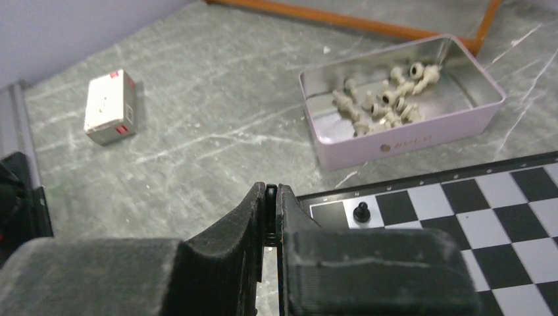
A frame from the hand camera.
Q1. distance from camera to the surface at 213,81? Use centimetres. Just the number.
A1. 43.6

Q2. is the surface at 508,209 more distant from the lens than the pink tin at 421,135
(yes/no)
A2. No

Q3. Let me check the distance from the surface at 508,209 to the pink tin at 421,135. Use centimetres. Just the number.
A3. 10.0

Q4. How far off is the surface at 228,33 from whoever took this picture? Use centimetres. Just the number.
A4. 50.0

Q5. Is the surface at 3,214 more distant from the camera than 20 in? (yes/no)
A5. No

